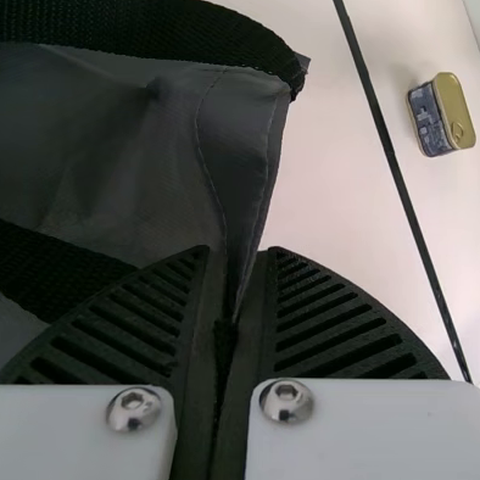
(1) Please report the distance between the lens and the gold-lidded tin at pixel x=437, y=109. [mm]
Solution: 581 millimeters
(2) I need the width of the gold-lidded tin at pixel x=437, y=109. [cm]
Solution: 6.8 centimeters
